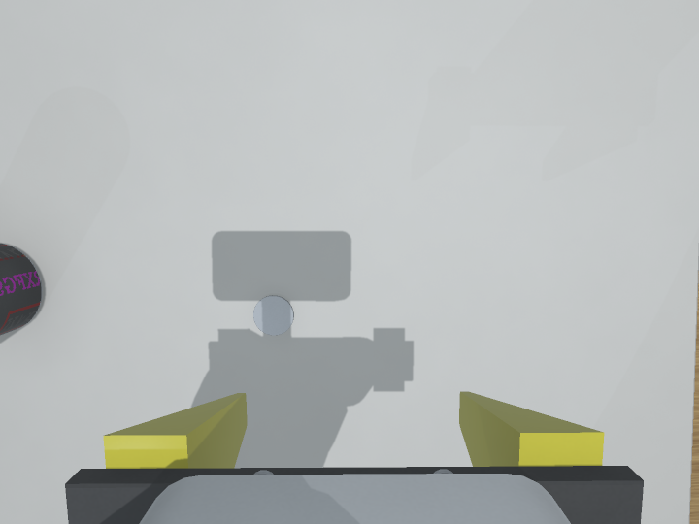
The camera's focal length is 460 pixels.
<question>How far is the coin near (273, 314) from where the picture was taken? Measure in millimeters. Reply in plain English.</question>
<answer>From the viewpoint of this photo, the coin near (273, 314) is 266 mm away.</answer>
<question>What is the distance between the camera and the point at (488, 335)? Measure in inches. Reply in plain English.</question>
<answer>The estimated depth of the point at (488, 335) from the camera is 10.5 in.</answer>
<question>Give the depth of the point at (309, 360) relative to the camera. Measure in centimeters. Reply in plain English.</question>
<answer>In this image, the depth of the point at (309, 360) is roughly 27.1 cm.</answer>
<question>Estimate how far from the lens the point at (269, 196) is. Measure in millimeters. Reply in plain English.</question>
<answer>From where the picture was taken, the point at (269, 196) is about 259 mm away.</answer>
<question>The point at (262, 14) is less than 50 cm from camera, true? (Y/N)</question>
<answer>Y</answer>
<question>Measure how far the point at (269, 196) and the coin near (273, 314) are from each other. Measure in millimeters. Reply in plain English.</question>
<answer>The distance of the point at (269, 196) from the coin near (273, 314) is about 68 mm.</answer>
